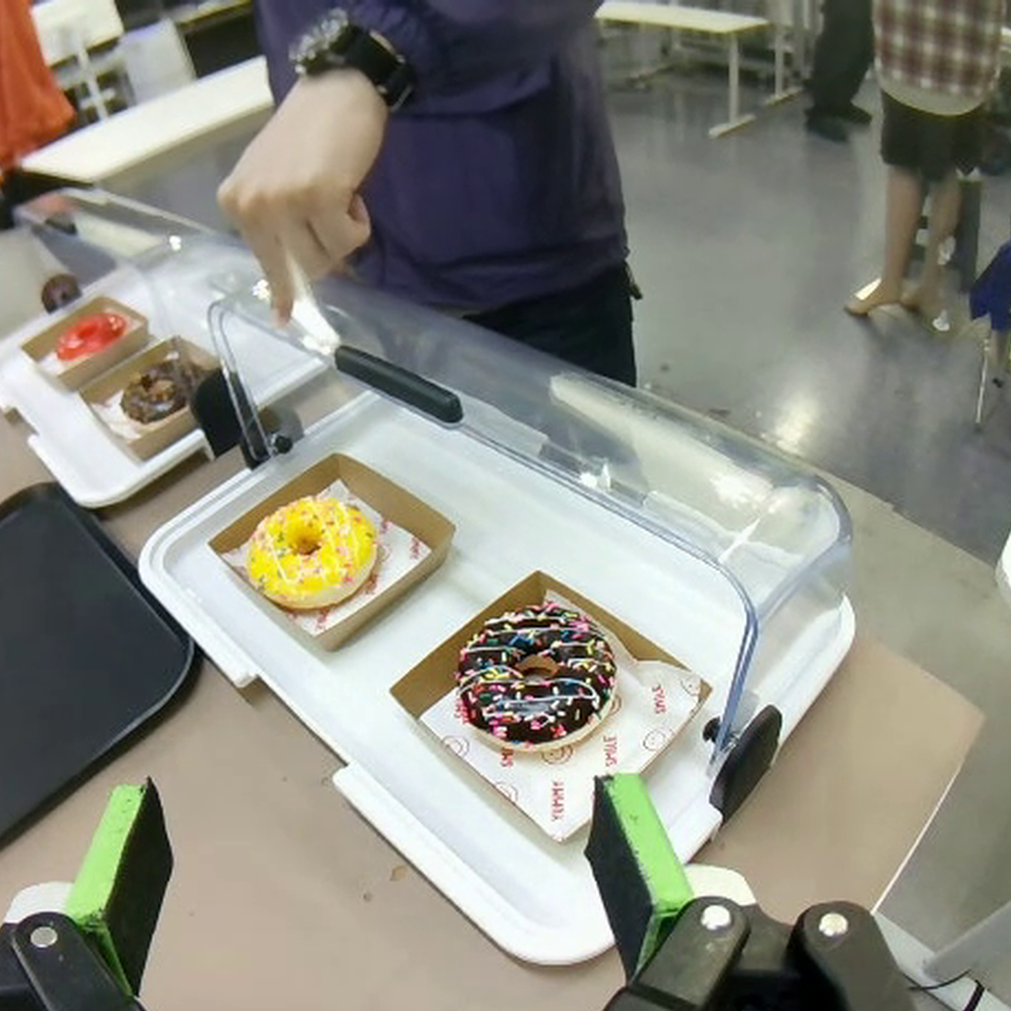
Prompt: Which side of centre, left or right, is the only one the yellow-iced sprinkled donut is present in?
Response: left

Prompt: If one arm comes in from the left edge of the photo and another from the right, which arm is nearer to the black tray at column 18, row 655, right or left?
Response: left

Prompt: Suppose a sheet of paper hides the photo's right half. Would most of the yellow-iced sprinkled donut be hidden?
Response: no

